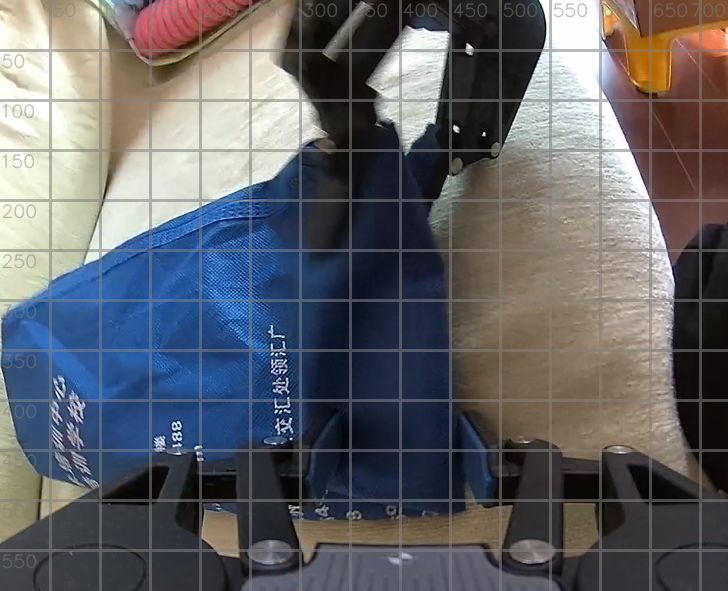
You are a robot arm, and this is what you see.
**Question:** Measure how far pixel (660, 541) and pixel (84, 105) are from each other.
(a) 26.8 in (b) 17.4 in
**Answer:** (a) 26.8 in

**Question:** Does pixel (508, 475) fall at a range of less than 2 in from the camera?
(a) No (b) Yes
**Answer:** (a) No

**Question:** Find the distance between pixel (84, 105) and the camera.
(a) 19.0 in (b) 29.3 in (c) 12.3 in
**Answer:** (a) 19.0 in

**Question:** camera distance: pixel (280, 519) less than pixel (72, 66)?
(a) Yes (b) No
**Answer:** (a) Yes

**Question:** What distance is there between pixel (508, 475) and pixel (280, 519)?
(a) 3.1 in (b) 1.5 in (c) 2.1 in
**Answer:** (c) 2.1 in

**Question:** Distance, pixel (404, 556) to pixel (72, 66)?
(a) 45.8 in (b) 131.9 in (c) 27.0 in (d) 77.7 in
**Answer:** (c) 27.0 in

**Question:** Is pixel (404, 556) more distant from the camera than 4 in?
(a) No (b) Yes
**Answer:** (a) No

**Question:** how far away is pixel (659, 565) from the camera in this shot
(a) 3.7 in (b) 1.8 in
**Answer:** (b) 1.8 in

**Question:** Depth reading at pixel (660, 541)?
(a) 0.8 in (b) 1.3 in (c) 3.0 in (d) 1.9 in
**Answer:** (d) 1.9 in

